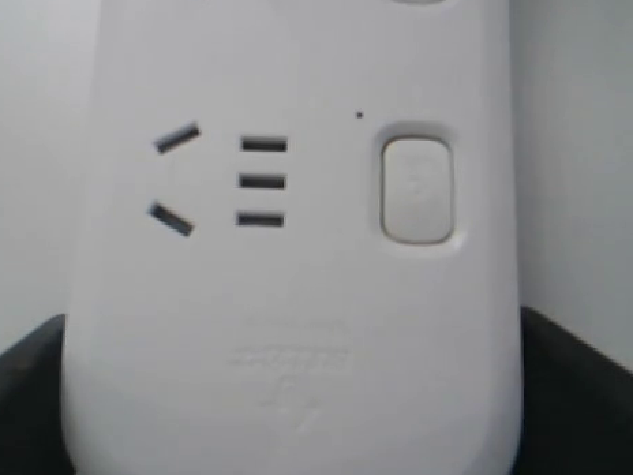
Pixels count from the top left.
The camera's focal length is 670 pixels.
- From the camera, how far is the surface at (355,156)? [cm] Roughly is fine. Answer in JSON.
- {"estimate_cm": 10}
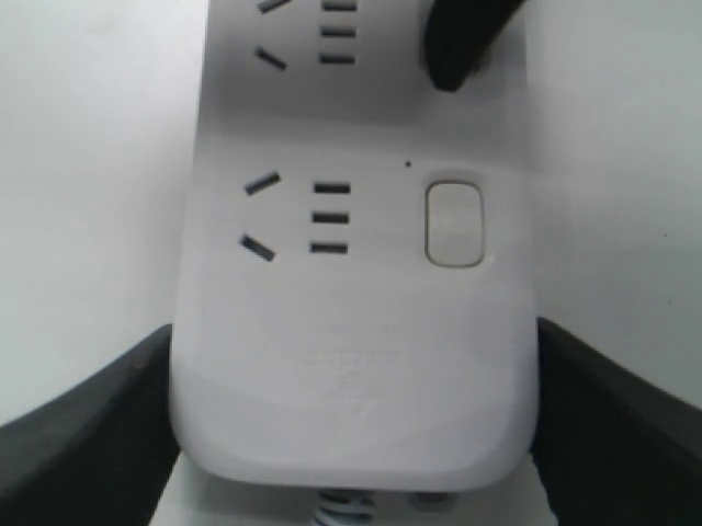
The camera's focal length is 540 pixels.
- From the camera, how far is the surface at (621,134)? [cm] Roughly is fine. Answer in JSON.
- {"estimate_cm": 14}
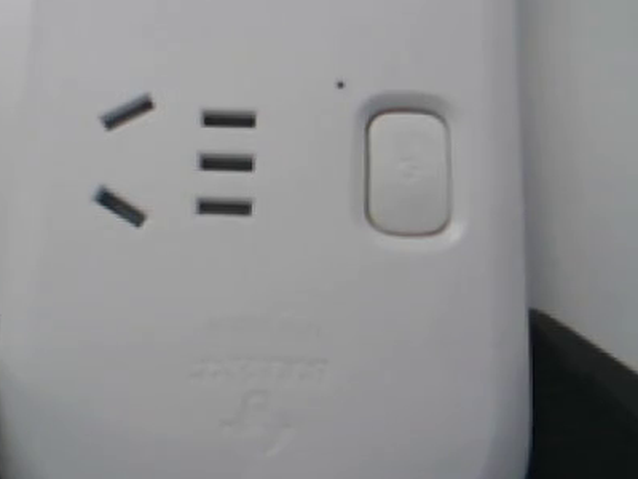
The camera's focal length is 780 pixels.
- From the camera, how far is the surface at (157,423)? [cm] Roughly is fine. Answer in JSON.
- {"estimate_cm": 10}
